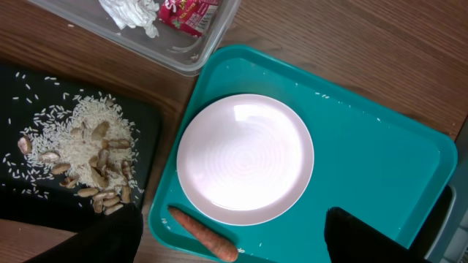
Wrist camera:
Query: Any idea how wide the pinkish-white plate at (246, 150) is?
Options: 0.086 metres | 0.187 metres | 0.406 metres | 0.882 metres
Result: 0.187 metres
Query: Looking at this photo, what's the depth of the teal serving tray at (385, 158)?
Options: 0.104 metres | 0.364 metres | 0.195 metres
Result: 0.364 metres
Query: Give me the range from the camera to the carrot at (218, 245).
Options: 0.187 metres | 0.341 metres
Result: 0.341 metres
